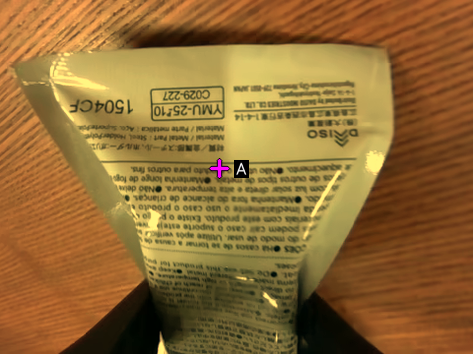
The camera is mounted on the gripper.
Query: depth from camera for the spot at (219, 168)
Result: 6.6 centimetres
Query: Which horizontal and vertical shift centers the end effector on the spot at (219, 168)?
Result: left: 0.1 centimetres and up: 4.5 centimetres
